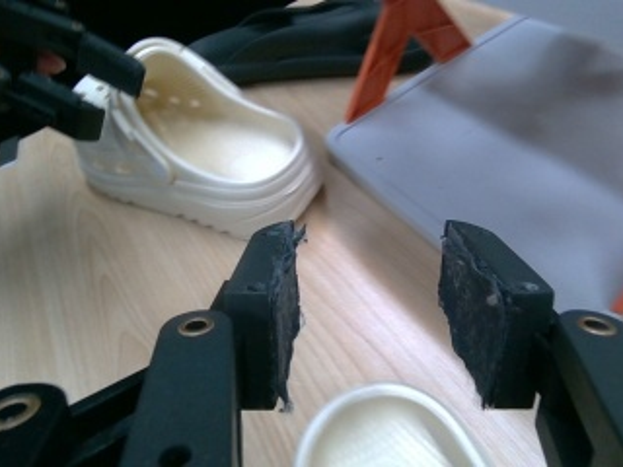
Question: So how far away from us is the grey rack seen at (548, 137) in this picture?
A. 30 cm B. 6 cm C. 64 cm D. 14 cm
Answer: A.

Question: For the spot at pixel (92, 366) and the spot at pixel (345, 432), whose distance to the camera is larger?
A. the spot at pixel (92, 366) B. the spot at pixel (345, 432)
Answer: A.

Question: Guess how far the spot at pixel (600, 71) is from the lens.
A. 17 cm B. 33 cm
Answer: B.

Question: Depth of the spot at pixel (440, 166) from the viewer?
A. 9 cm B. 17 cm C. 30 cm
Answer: C.

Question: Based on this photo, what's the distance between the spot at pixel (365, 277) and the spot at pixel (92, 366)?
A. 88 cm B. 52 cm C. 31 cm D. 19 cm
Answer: D.

